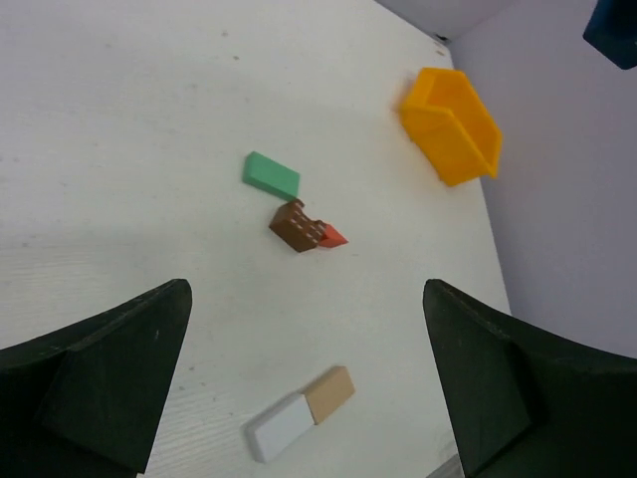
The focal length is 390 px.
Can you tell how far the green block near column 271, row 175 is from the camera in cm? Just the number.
39.2
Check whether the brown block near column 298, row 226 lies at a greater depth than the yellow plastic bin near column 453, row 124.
nope
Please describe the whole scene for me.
I'm looking down at a pale, slightly marked surface with a few small coloured blocks scattered on it. An open yellow bin sits near a plain light wall on the right. My two dark gripper fingers reach in from the lower corners.
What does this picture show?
It shows a view from my wrist of small blocks and a yellow bin on a pale surface, with my gripper fingers open on either side.
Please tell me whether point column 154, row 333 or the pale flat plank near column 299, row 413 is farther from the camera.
pale flat plank near column 299, row 413
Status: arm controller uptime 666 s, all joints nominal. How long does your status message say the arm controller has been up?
The arm controller has been up for 666 seconds.
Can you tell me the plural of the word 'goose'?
Geese
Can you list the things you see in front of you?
I see a yellow bin, a green block, a dark brown notched block, a small red pointed piece, a white block and a tan block, with my dark gripper fingers at the edges.
